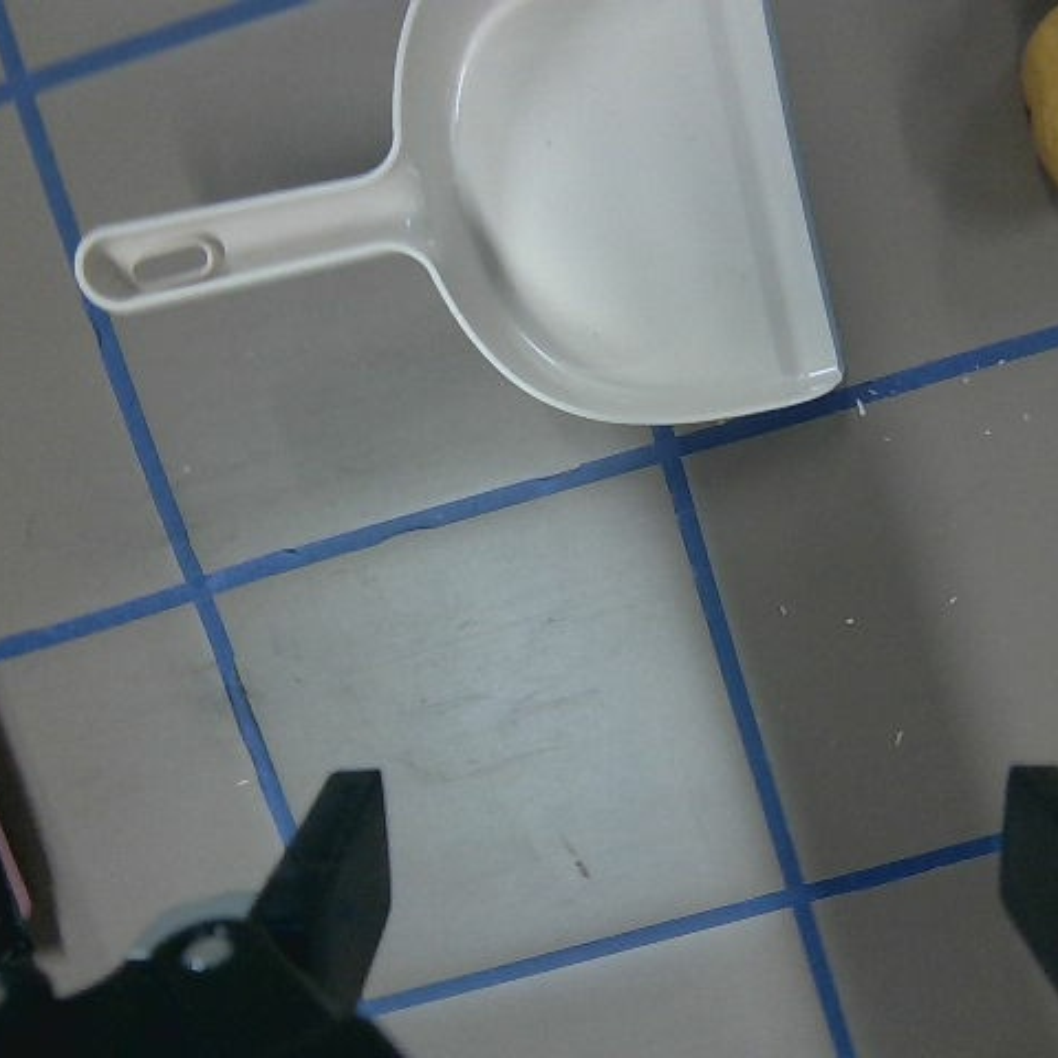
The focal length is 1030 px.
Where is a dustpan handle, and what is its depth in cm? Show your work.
Position in the image: (170, 258)
Endpoints: (77, 282), (423, 200)
Size in pixels = sqrt((423 - 77)^2 + (282 - 200)^2) = 356 px
True size ≈ 13.4 cm
Distance from the camera = focal length * true size / size in pixels = 1030 * 13.4 / 356 = 38.8 cm
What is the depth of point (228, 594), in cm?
50.5
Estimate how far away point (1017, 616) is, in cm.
49.9
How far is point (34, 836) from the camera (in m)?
0.529
